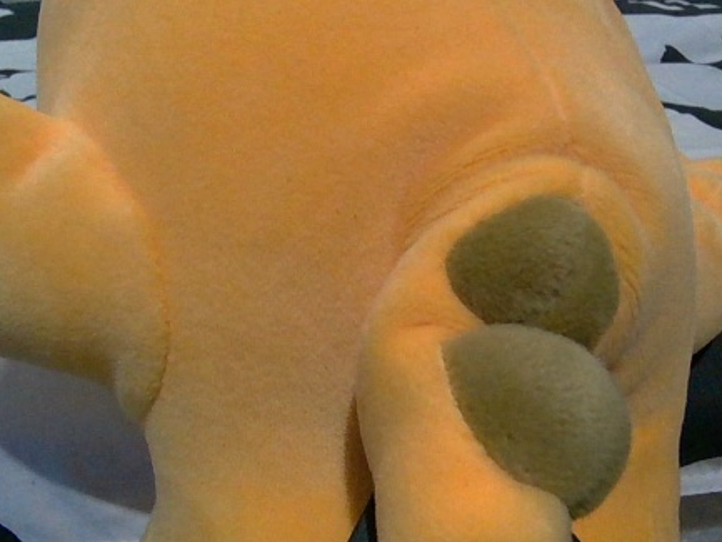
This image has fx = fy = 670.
Are the camera and the plush toy near x=354, y=177 less than 20 cm apart? Yes
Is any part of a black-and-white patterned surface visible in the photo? Yes, it is.
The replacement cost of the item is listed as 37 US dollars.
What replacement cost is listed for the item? The listed replacement cost is 37 US dollars.
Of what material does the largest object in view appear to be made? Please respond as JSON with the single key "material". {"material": "soft plush fabric"}
Say the depth of the spot at pixel x=366, y=250. Measure in centimetres. Answer in a sentence. I'd say 9.4 cm.
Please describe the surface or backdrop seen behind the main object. Behind the main object is a white surface with dark, irregular markings.
